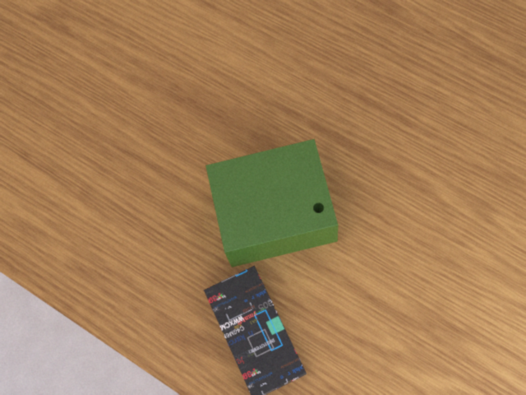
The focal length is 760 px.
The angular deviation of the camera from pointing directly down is 20°.
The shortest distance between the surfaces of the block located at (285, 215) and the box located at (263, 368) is 0.9 cm.
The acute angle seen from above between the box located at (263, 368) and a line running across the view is 65°.
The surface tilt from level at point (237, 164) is 0°.
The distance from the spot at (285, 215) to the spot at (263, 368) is 18.1 cm.
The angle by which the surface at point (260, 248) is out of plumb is 0°.
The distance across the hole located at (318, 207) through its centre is 1.3 cm.
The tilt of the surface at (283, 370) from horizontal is 0°.
